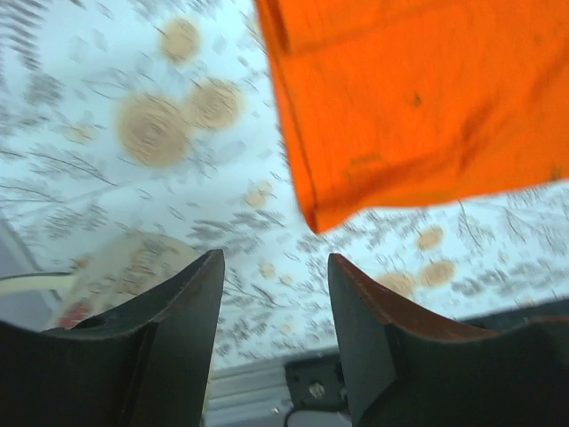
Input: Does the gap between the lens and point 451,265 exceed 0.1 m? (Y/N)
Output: Y
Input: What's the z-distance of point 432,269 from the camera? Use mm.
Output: 286 mm
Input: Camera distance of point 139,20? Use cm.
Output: 18.4 cm
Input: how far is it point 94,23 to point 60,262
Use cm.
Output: 16.8 cm
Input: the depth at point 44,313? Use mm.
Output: 280 mm
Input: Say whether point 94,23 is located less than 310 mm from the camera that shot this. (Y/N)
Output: Y
